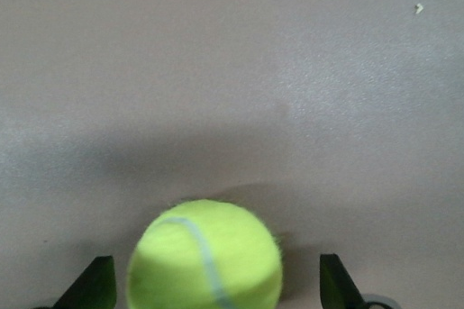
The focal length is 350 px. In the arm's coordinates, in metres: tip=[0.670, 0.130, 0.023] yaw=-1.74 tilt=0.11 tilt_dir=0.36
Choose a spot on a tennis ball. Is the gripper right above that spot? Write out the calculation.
Tennis ball: at (205, 276)
Spot straight below the gripper: (217, 262)
Error right in the picture: about -0.002 m
Error up in the picture: about 0.002 m
Picture right, in the arm's axes = (cos(yaw), sin(yaw)) = (cos(-1.74), sin(-1.74)) = (-0.168, -0.986)
Picture up, in the arm's axes = (-sin(yaw), cos(yaw)) = (0.986, -0.168)
Move = error right * picture right + error up * picture up = -0.002 * (-0.168, -0.986) + 0.002 * (0.986, -0.168) = (0.002, 0.002) m
Target = tip + move = (0.670, 0.130) + (0.002, 0.002) = (0.672, 0.132) m
Length of the move = sqrt(0.002^2 + 0.002^2) = 0.003 m
Lined up (within 0.02 m)? 0.003 < 0.02, so yes
